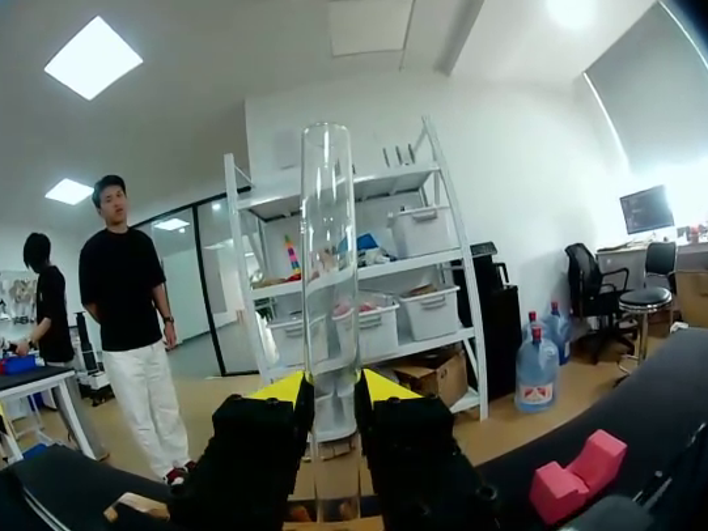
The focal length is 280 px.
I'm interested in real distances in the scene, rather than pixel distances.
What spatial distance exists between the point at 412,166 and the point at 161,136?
243.6 centimetres

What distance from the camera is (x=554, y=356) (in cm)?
114.2

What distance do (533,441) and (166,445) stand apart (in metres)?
1.728

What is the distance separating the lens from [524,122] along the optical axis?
1.787 m

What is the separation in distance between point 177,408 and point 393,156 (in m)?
2.154

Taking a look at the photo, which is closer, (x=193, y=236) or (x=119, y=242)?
(x=119, y=242)

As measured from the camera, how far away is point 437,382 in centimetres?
124.9

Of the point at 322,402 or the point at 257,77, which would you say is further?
the point at 257,77

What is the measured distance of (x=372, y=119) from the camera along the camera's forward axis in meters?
1.865

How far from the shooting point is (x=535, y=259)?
1.784 metres

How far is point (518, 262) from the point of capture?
1791 mm

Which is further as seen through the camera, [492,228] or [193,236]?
[193,236]

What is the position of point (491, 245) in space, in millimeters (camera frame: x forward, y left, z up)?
(1702, -927, 141)

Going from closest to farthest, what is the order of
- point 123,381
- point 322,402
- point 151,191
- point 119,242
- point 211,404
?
point 322,402, point 123,381, point 119,242, point 211,404, point 151,191

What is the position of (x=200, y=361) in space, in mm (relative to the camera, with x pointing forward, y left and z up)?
(3177, 2068, -1303)

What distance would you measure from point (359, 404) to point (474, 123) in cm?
229.7

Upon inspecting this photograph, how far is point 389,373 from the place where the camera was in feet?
4.675

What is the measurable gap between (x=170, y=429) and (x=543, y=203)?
298.4cm

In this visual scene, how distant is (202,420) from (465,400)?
6.723 feet

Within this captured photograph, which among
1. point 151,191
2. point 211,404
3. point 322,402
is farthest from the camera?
point 151,191

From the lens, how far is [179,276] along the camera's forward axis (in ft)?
10.570

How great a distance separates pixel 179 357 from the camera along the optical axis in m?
3.197

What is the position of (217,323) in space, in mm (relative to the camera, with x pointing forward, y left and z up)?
(3153, 1719, -735)
